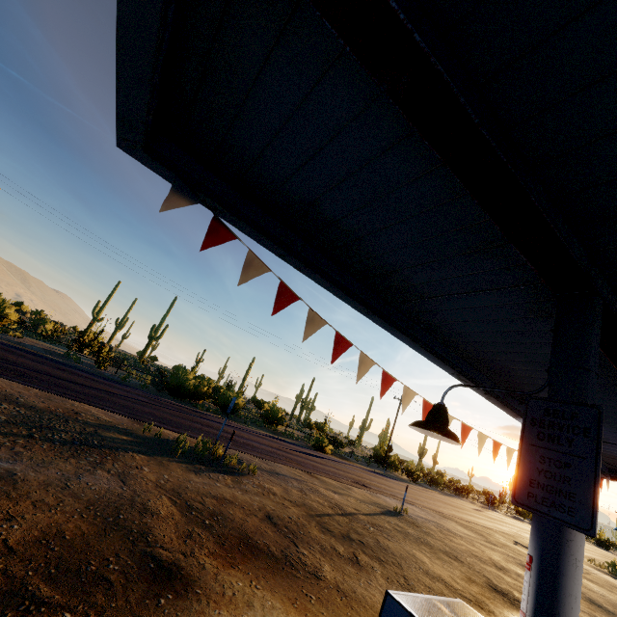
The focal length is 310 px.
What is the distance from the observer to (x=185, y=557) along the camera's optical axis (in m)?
4.09

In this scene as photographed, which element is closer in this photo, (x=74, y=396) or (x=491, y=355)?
(x=491, y=355)

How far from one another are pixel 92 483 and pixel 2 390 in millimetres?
4759

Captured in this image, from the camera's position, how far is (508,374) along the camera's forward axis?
209 inches

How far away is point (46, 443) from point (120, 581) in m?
3.82

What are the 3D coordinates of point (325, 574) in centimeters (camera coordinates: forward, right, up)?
(530, 29, -456)

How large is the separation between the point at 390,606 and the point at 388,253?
9.46 ft

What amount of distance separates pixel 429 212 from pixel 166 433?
10283 mm

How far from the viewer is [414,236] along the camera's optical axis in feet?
9.98

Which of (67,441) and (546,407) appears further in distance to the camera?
(67,441)

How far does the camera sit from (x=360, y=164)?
2.50 m

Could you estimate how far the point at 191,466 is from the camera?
7.86 meters

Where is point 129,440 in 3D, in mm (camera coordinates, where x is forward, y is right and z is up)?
(7855, -4554, -3351)

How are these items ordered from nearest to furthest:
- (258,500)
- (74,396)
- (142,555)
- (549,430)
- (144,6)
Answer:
(144,6)
(549,430)
(142,555)
(258,500)
(74,396)

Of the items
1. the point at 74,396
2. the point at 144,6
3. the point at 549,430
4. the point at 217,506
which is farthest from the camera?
the point at 74,396

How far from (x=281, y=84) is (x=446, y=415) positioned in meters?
3.19

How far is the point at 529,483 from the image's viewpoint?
2188 millimetres

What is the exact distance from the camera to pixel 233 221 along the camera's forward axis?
138 inches

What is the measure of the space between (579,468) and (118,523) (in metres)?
5.36

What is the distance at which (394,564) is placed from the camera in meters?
7.11

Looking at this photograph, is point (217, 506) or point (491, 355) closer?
point (491, 355)

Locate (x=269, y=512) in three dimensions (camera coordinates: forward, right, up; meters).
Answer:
(6.89, -0.87, -4.56)

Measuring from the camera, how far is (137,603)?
3117mm
